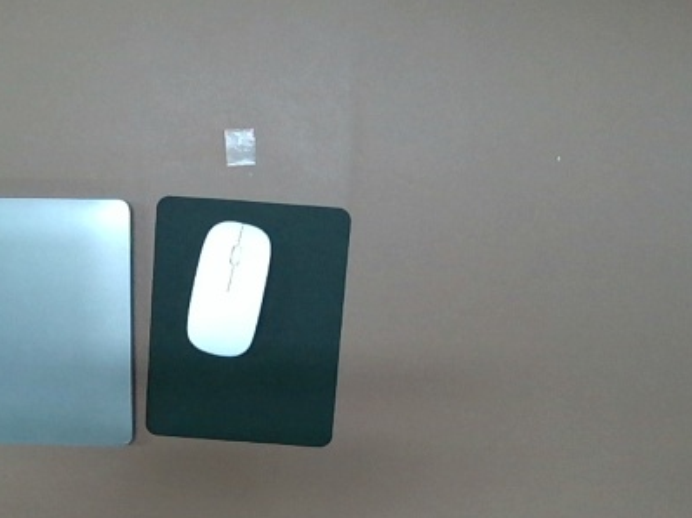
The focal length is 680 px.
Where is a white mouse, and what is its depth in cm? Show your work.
Position in the image: (230, 280)
Edge pixels: (215, 353), (241, 224)
Apparent size = sqrt((241 - 215)^2 + (353 - 224)^2) = 132 px
Real size: about 11.3 cm
Depth = focal length * real size / apparent size = 680 * 11.3 / 132 = 58.2 cm
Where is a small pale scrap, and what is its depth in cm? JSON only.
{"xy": [239, 138], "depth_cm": 55.7}
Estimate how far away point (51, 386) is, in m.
0.577
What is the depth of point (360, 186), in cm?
56.2
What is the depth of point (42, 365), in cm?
57.4
